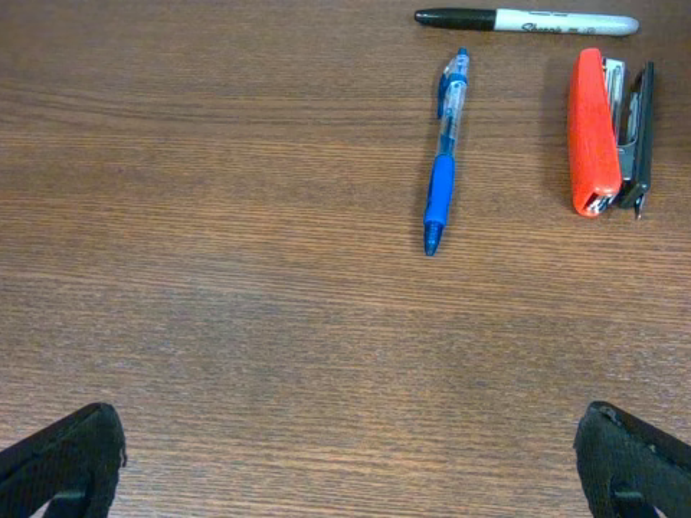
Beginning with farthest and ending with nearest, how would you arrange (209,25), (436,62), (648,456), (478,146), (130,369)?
1. (209,25)
2. (436,62)
3. (478,146)
4. (130,369)
5. (648,456)

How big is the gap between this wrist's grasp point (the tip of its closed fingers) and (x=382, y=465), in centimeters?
10.4

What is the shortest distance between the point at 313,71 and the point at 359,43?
3.7 cm

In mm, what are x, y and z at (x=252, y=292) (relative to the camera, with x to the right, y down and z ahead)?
(-44, 16, 225)

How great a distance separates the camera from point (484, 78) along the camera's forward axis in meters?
0.279

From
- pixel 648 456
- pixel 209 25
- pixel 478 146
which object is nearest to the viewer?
pixel 648 456

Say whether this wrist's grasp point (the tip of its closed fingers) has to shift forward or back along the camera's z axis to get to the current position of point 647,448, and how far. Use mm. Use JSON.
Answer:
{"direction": "back", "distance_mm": 22}

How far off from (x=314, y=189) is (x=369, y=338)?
8.8 cm

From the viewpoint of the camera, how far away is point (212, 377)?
0.208 m

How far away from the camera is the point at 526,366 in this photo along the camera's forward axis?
7.84 inches

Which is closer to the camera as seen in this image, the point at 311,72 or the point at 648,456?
the point at 648,456

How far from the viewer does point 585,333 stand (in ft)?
0.669

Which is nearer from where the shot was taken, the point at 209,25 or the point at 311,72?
the point at 311,72

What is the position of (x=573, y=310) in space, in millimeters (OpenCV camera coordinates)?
(104, 23, 209)

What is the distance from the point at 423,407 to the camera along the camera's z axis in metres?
0.195

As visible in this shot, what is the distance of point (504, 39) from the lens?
0.294 meters

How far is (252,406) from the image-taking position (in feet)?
0.658

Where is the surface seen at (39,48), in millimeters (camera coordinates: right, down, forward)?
(-210, -145, 323)

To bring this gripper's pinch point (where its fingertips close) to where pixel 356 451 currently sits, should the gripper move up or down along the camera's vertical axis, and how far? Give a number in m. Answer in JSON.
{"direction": "down", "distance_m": 0.044}

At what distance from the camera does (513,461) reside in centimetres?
18.2

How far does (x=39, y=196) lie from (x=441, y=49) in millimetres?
253

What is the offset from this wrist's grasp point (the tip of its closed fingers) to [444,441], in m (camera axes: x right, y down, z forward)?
(0.039, 0.040, 0.093)

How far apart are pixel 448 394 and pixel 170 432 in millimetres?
119

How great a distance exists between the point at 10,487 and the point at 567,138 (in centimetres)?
26.1

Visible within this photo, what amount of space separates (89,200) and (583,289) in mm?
259

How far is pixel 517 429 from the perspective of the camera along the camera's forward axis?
188 millimetres

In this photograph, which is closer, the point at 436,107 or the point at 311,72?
the point at 436,107
